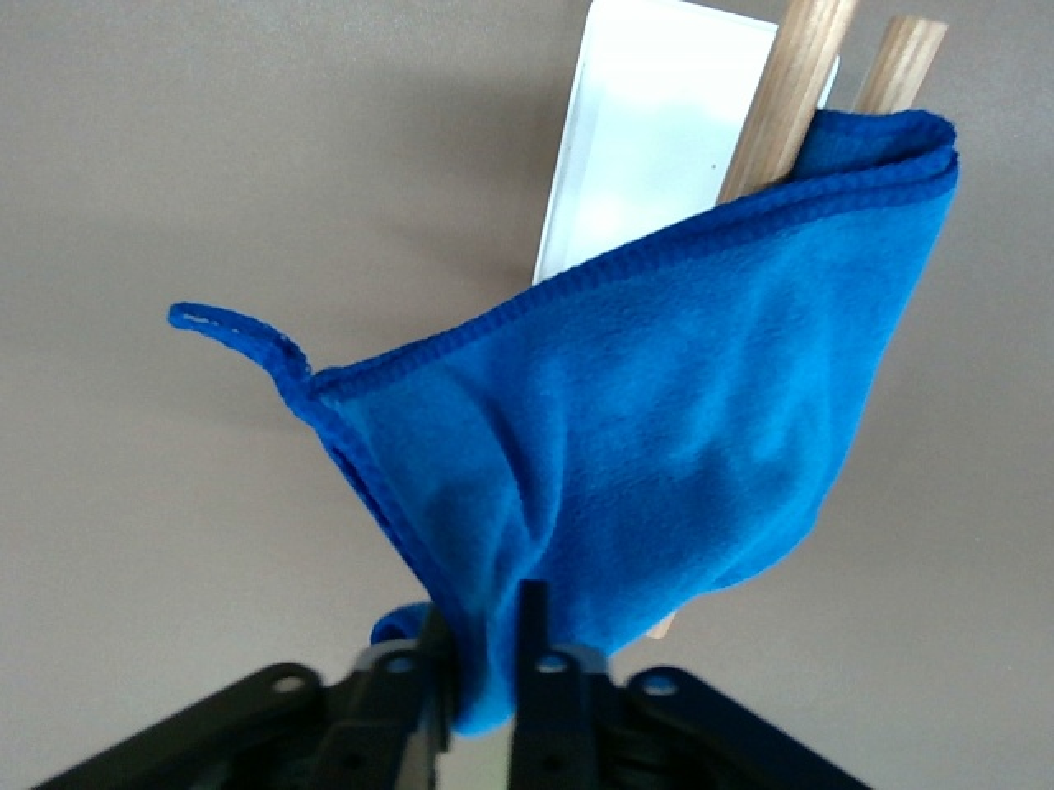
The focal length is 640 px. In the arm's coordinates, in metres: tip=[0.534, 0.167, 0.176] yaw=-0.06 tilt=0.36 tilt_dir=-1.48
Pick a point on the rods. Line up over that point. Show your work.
Rods: pixel (807, 84)
Going straight down, the gripper lands at: (490, 369)
Error right in the picture ≈ 0.079 m
Error up in the picture ≈ 0.129 m
Picture right, in the arm's axes = (cos(yaw), sin(yaw)) = (cos(-0.06), sin(-0.06)) = (0.998, -0.060)
Picture up, in the arm's axes = (-sin(yaw), cos(yaw)) = (0.060, 0.998)
Move = error right · picture right + error up · picture up = 0.079 · (0.998, -0.060) + 0.129 · (0.060, 0.998) = (0.087, 0.124) m
Goal = tip + move = (0.534, 0.167) + (0.087, 0.124) = (0.621, 0.291) m
Length of the move = √(0.087² + 0.124²) = 0.151 m
Lined up before the move (within 0.02 m)? 0.151 ≥ 0.02, so no
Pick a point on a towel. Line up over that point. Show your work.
Towel: pixel (659, 428)
Going straight down, the gripper lands at: (490, 369)
Error right in the picture ≈ 0.042 m
Error up in the picture ≈ 0.057 m (measured in the arm's xy plane; from this camera angle, the point appears below the landing spot)
Picture right, in the arm's axes = (cos(yaw), sin(yaw)) = (cos(-0.06), sin(-0.06)) = (0.998, -0.060)
Picture up, in the arm's axes = (-sin(yaw), cos(yaw)) = (0.060, 0.998)
Move = error right · picture right + error up · picture up = 0.042 · (0.998, -0.060) + 0.057 · (0.060, 0.998) = (0.045, 0.054) m
Goal = tip + move = (0.534, 0.167) + (0.045, 0.054) = (0.579, 0.221) m
Length of the move = √(0.045² + 0.054²) = 0.070 m
Lined up before the move (within 0.02 m)? 0.070 ≥ 0.02, so no
